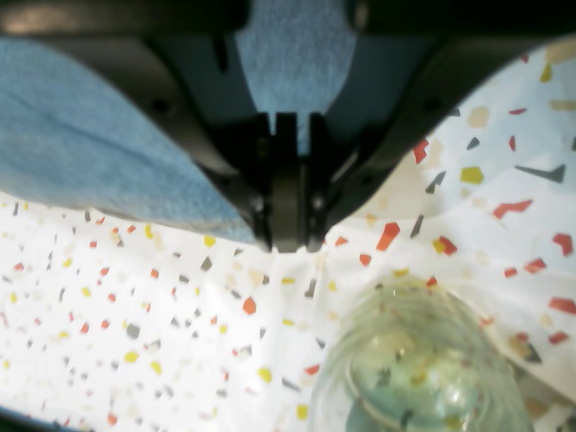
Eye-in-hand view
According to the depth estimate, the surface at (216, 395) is 262 mm from the camera.
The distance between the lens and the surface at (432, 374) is 201 mm.
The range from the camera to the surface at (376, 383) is 211 mm.
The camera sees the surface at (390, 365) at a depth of 208 mm.
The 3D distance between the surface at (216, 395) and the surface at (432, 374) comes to 165 mm.
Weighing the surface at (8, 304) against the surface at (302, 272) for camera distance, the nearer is the surface at (302, 272).
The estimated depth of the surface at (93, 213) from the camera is 292 mm.
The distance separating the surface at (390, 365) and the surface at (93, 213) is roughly 271 mm.
